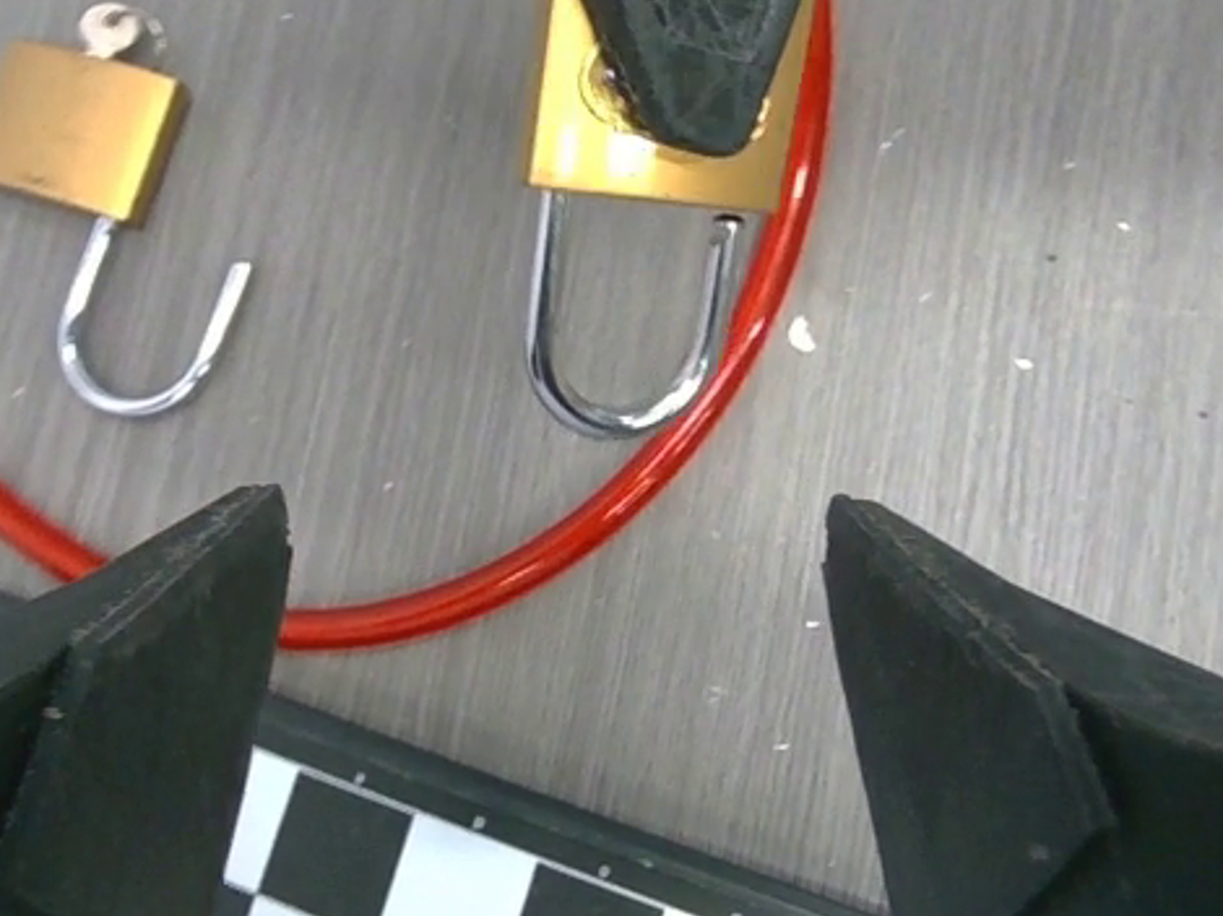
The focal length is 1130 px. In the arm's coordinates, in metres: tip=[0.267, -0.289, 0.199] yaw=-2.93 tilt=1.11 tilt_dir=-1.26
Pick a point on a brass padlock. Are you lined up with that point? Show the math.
Brass padlock: at (71, 147)
Spot straight below the gripper: (679, 580)
Error right in the image ≈ -0.193 m
Error up in the image ≈ 0.140 m
Image right, in the arm's axes = (cos(yaw), sin(yaw)) = (cos(-2.93), sin(-2.93)) = (-0.978, -0.210)
Image up, in the arm's axes = (-sin(yaw), cos(yaw)) = (0.210, -0.978)
Move = error right × image right + error up × image up = -0.193 × (-0.978, -0.210) + 0.140 × (0.210, -0.978) = (0.218, -0.096) m
New position = tip + move = (0.267, -0.289) + (0.218, -0.096) = (0.485, -0.385) m
Distance to move = √(0.218² + (-0.096)²) = 0.238 m
Lined up (within 0.02 m)? 0.238 ≥ 0.02, so no
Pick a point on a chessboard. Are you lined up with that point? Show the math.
Chessboard: at (422, 883)
Spot straight below the gripper: (679, 580)
Error right in the image ≈ -0.068 m
Error up in the image ≈ -0.080 m
Image right, in the arm's axes = (cos(yaw), sin(yaw)) = (cos(-2.93), sin(-2.93)) = (-0.978, -0.210)
Image up, in the arm's axes = (-sin(yaw), cos(yaw)) = (0.210, -0.978)
Move = error right × image right + error up × image up = -0.068 × (-0.978, -0.210) + (-0.080) × (0.210, -0.978) = (0.050, 0.093) m
New position = tip + move = (0.267, -0.289) + (0.050, 0.093) = (0.317, -0.196) m
Distance to move = √(0.050² + 0.093²) = 0.106 m
Lined up (within 0.02 m)? 0.106 ≥ 0.02, so no
